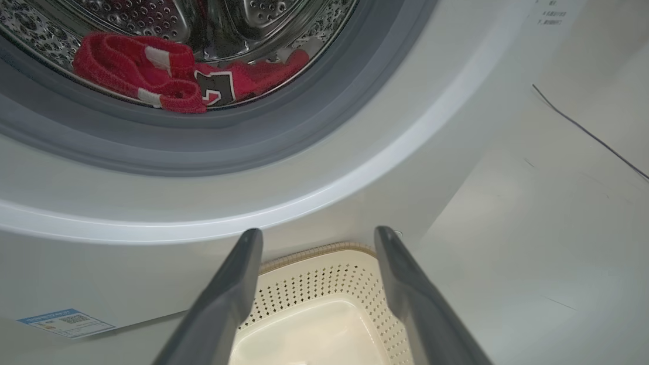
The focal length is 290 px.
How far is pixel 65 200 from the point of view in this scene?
7.98 inches

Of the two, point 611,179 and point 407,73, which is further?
point 611,179

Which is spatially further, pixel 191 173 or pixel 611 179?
pixel 611 179

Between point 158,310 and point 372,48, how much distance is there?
0.40 m

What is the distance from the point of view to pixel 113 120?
8.14 inches

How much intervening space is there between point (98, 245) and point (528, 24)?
14.48 inches

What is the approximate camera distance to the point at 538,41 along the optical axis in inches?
8.59

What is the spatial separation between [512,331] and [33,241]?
1.989ft

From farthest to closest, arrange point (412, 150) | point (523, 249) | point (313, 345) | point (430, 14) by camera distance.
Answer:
point (523, 249), point (313, 345), point (412, 150), point (430, 14)

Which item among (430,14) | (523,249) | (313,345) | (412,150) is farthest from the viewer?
(523,249)

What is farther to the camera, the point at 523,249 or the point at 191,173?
the point at 523,249

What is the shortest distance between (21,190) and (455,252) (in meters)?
0.58

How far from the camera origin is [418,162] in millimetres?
295

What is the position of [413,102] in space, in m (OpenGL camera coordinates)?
(0.074, 0.067, -0.248)

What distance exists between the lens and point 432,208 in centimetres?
40.6

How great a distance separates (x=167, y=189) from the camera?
232mm

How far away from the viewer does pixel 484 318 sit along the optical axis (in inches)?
18.45

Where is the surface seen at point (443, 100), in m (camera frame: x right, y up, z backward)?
(0.102, 0.071, -0.253)

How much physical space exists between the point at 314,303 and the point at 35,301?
12.96 inches

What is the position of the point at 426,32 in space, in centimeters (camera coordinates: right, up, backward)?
(6.9, 10.2, -19.8)

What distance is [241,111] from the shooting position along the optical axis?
251 mm

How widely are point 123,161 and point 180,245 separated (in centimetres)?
10.0

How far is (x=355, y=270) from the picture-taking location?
40.5 centimetres
